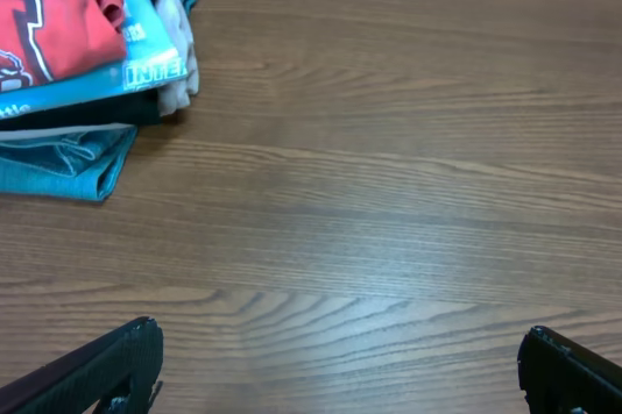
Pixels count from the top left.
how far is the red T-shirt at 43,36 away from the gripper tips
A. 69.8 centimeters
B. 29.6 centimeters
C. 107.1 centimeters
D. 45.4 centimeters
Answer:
B.
